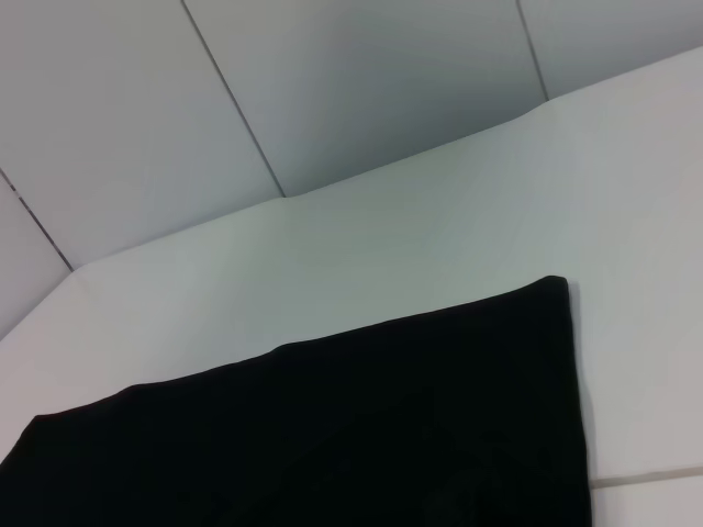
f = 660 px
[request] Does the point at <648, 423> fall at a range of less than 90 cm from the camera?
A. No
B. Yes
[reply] B. Yes
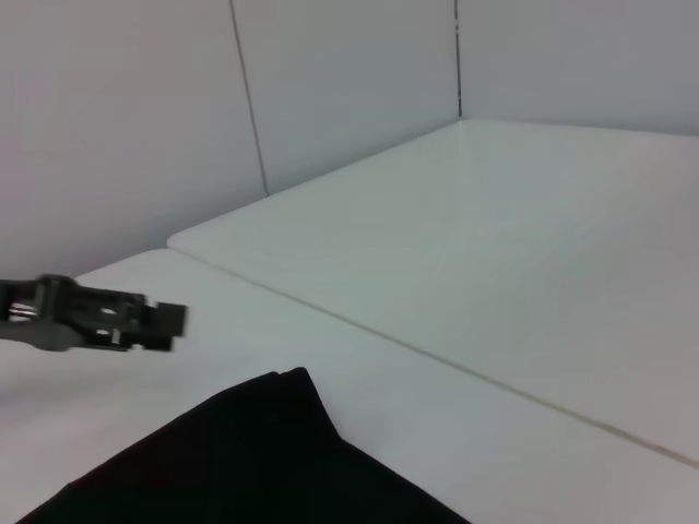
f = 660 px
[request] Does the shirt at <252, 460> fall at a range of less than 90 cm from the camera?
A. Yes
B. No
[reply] A. Yes
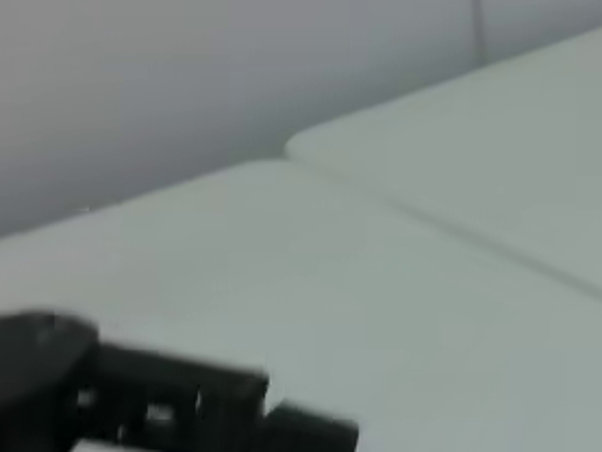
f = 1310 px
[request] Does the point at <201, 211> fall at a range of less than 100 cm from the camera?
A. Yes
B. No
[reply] A. Yes
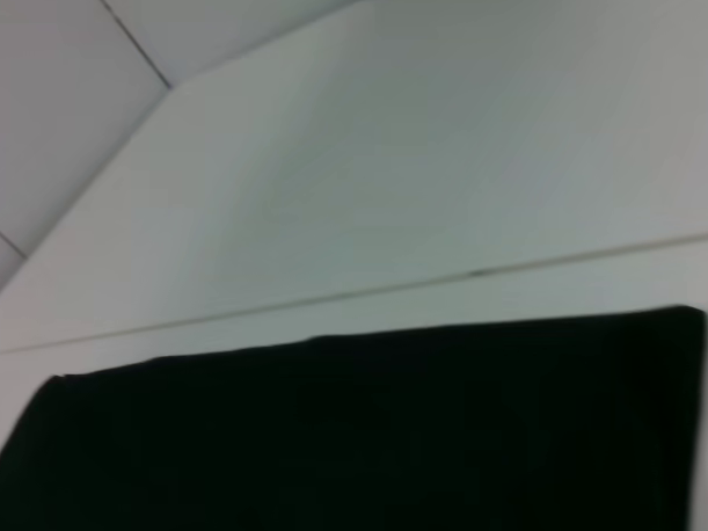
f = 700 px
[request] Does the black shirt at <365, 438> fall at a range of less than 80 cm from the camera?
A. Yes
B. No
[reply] A. Yes
